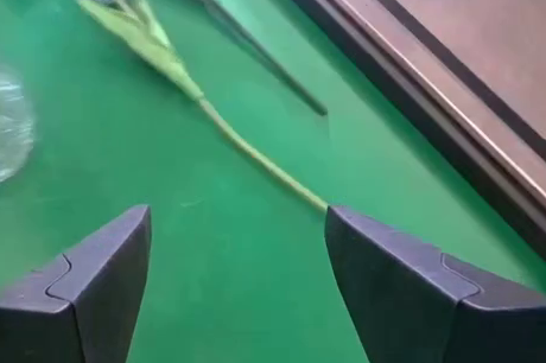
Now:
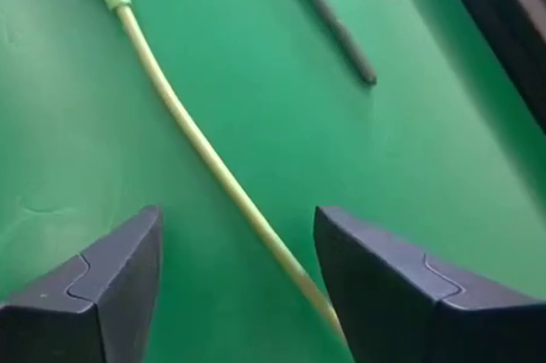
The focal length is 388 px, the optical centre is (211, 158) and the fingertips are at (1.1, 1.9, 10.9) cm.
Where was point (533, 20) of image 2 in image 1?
[398, 82]
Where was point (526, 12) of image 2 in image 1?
[389, 73]
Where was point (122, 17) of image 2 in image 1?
[201, 103]
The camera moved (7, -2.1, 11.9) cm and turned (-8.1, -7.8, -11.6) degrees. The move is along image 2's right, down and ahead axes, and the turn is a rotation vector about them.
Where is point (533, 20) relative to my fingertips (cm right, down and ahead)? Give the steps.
Same point in image 1: (398, 82)
Lens distortion: too large to triangulate
Depth ≈ 13.0 cm
Right of the camera ≈ 11.0 cm
Down from the camera ≈ -4.7 cm
Offset = (right, down, depth) − fingertips = (11.0, -4.7, 13.0) − (1.1, 1.9, 10.9) = (9.9, -6.6, 2.1) cm
Would closing now pinch that exact spot? no
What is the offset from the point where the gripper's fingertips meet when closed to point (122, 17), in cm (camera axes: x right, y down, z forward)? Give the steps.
Same point in image 1: (201, 103)
Lens distortion: small
Corrected for the turn = (201, 103) rotated by (8.1, 7.8, 11.6) degrees = (272, 50)
Disparity in x = 272 − 122 = 150 px
Pixels from centre = 272 − 211 = 61 px
Depth = (focal length × move right − pixels from centre × move ahead) ÷ disparity = (388 × 7 − 61 × 11.9) ÷ 150 = (2716 − 725.9) ÷ 150 = 1990.1 ÷ 150 = 13.3 cm
Right of the camera = (x − centre x) × depth ÷ focal length = (122 − 211) × 13.3 ÷ 388 = -3.1 cm
Down from the camera = (y − centre y) × depth ÷ focal length = (17 − 158) × 13.3 ÷ 388 = -4.8 cm
Offset = (right, down, depth) − fingertips = (-3.1, -4.8, 13.3) − (1.1, 1.9, 10.9) = (-4.2, -6.7, 2.4) cm
Would closing now pinch that exact spot? no
